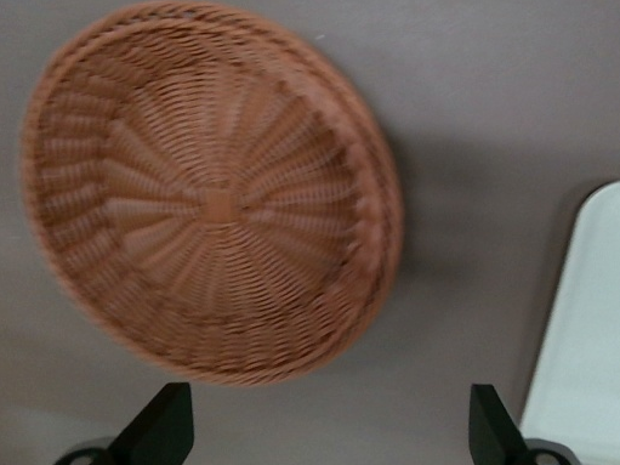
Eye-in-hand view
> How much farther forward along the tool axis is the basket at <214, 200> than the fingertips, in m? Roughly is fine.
0.23 meters.
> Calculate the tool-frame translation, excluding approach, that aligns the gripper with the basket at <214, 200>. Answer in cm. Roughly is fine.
You'd move 11 centimeters to the left and 5 centimeters up.
